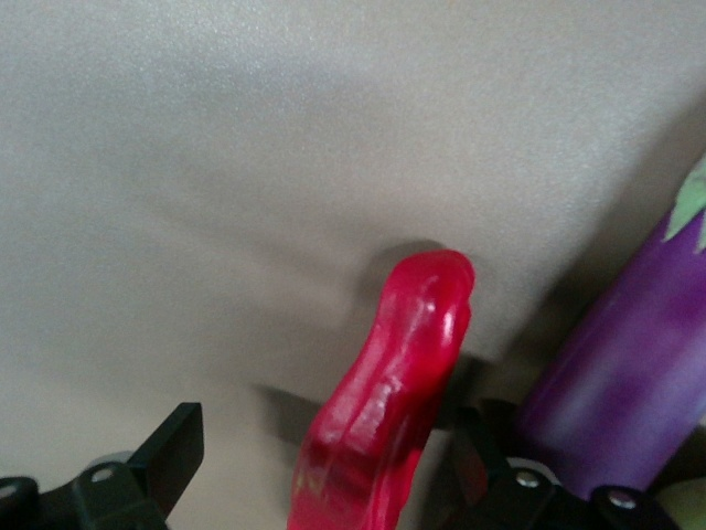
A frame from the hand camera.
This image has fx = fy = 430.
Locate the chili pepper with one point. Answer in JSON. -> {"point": [386, 410]}
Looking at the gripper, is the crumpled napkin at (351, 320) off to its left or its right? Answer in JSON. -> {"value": null}
